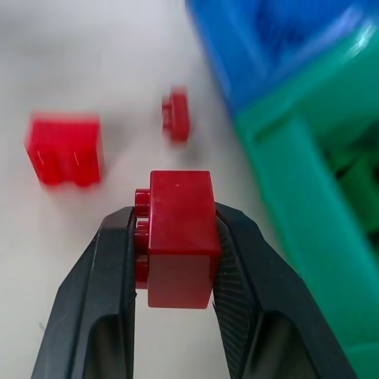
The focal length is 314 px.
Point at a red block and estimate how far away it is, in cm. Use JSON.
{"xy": [179, 237], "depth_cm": 7.8}
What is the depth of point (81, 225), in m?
0.162
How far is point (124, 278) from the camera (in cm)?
6.4
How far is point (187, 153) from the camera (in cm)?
18.9
